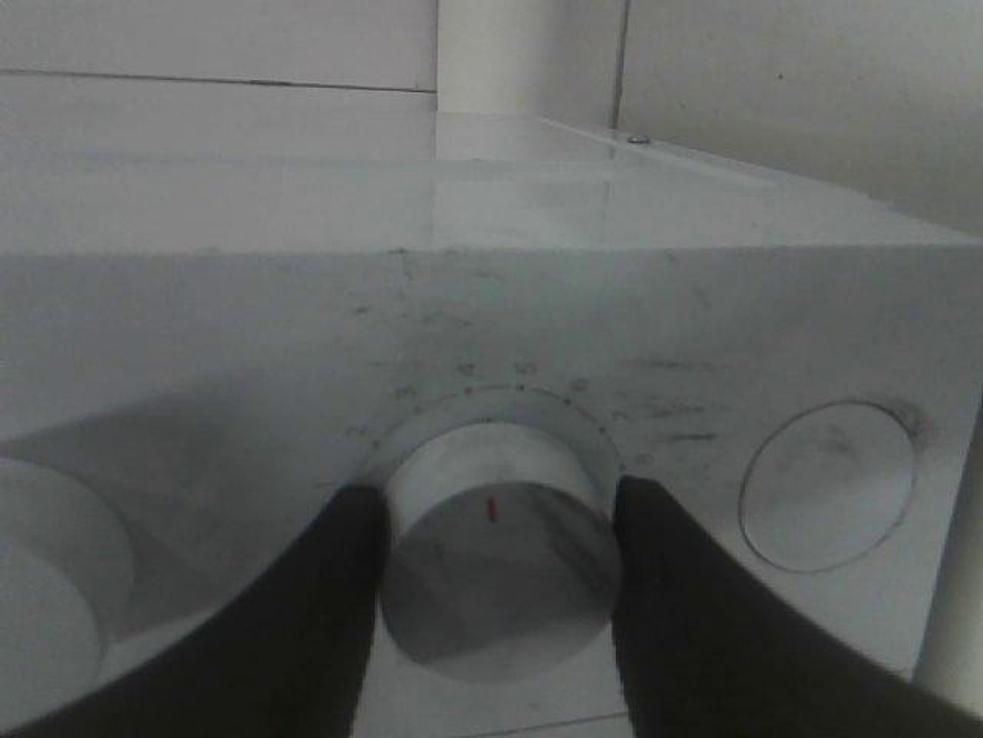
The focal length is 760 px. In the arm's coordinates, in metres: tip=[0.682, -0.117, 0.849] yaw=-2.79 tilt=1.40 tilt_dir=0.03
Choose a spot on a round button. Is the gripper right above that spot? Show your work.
Round button: at (830, 483)
Going straight down, the gripper lands at: (491, 539)
Error right in the picture ≈ -0.007 m (as if seen from straight overhead; perspective puts the point's pixel right of the landing spot)
Error up in the picture ≈ 0.005 m
Picture right, in the arm's axes = (cos(yaw), sin(yaw)) = (cos(-2.79), sin(-2.79)) = (-0.939, -0.344)
Picture up, in the arm's axes = (-sin(yaw), cos(yaw)) = (0.344, -0.939)
Move = error right × picture right + error up × picture up = -0.007 × (-0.939, -0.344) + 0.005 × (0.344, -0.939) = (0.008, -0.002) m
Target = tip + move = (0.682, -0.117) + (0.008, -0.002) = (0.690, -0.119) m
Length of the move = √(0.008² + (-0.002)²) = 0.008 m
Lined up (within 0.02 m)? 0.008 < 0.02, so yes
